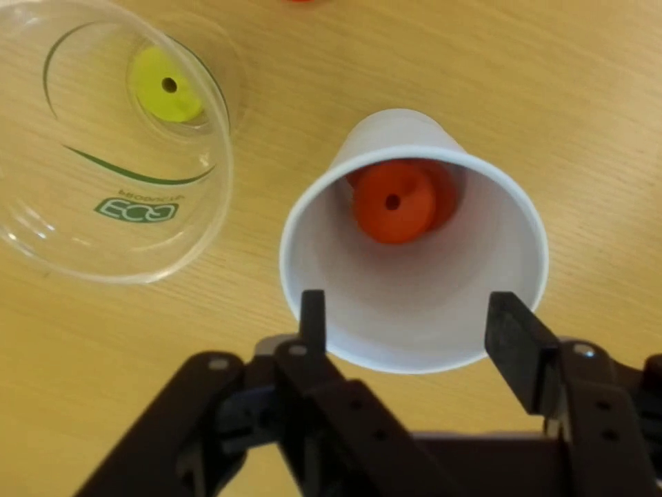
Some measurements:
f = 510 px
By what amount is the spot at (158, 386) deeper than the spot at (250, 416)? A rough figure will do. about 25 cm
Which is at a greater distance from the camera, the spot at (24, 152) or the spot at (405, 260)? the spot at (405, 260)
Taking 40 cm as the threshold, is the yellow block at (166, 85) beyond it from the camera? no
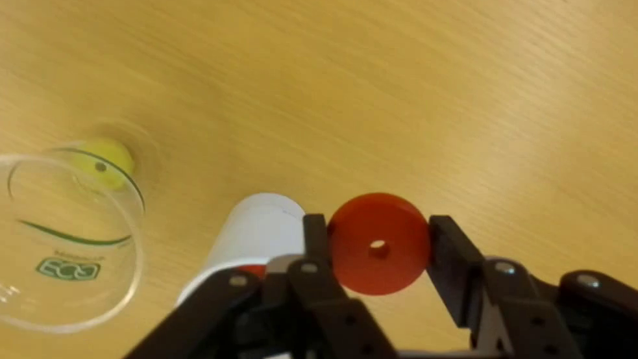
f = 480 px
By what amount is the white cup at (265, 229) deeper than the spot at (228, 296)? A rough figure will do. about 15 cm
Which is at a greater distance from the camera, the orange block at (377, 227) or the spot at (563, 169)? the spot at (563, 169)
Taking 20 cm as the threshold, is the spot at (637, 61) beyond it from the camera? yes
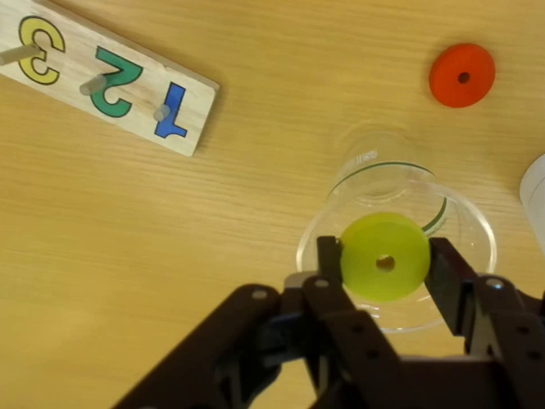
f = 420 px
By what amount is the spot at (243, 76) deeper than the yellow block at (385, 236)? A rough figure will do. about 11 cm
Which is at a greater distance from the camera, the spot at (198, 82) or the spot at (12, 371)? the spot at (12, 371)
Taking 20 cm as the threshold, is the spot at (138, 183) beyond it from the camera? yes
